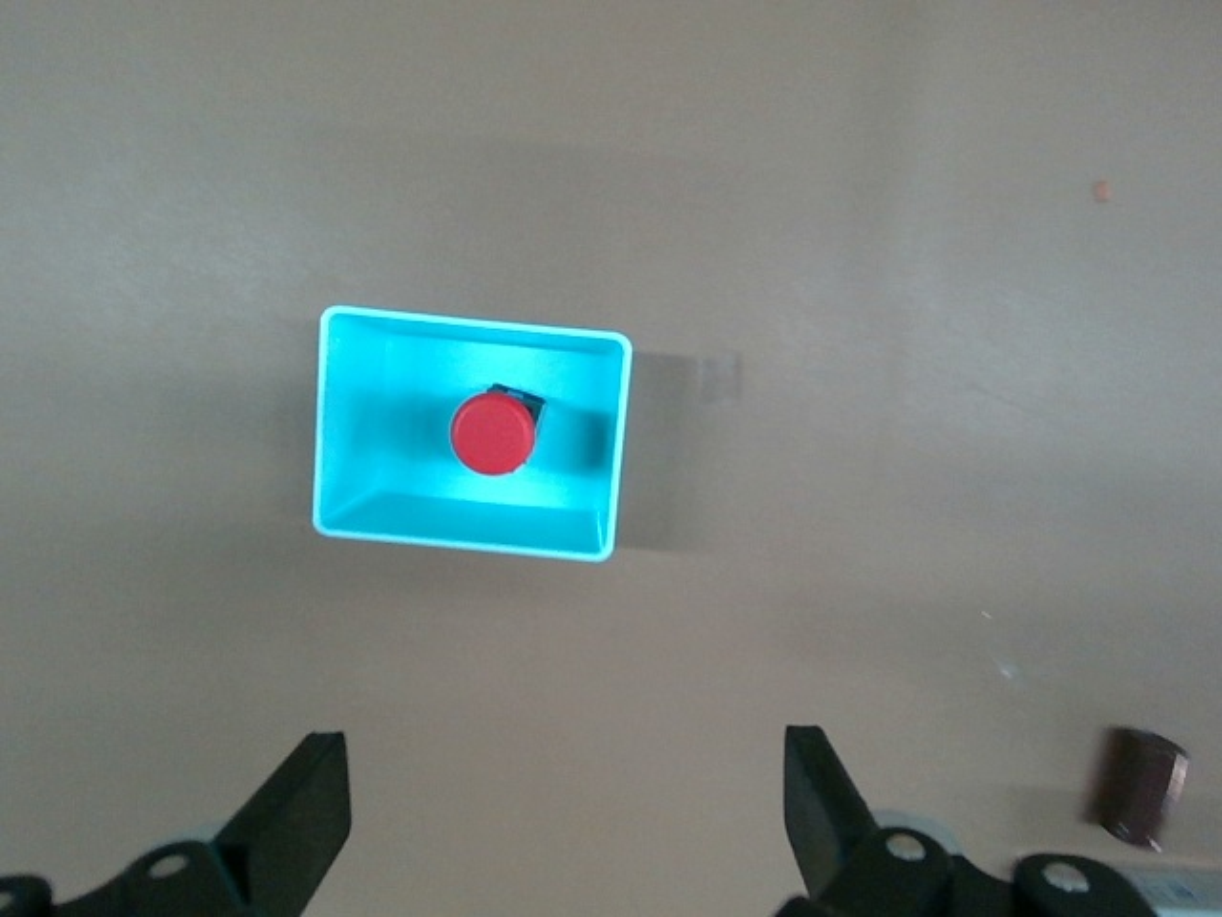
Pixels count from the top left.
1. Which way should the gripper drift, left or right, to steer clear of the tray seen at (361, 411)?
right
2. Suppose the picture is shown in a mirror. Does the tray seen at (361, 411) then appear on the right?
yes
